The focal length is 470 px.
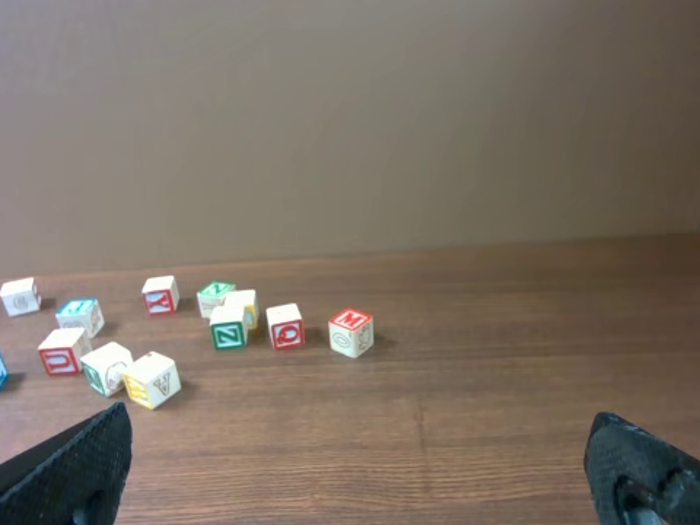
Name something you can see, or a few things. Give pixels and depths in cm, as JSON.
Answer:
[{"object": "brown wall", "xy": [333, 131], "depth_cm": 56.8}]

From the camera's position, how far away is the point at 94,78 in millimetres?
535

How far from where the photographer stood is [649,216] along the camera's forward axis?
62.5 cm

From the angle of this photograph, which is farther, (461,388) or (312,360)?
(312,360)

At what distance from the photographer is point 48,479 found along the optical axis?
7.1cm

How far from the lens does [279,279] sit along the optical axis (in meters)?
0.577

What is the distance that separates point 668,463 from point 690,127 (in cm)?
66.0

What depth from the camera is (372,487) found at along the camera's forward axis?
29.9 cm

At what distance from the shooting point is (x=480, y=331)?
449mm

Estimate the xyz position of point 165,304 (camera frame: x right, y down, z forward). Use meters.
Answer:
(-0.199, 0.045, 0.513)

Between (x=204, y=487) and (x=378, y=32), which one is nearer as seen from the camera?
(x=204, y=487)

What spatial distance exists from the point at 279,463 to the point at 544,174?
1.557 ft

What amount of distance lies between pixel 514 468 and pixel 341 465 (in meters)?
0.113

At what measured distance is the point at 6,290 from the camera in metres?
0.526

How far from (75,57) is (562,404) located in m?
0.599

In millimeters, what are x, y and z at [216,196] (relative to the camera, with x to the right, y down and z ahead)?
(-167, -83, 598)

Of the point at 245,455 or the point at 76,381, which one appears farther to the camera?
the point at 76,381

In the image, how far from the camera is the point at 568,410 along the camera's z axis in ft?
1.142
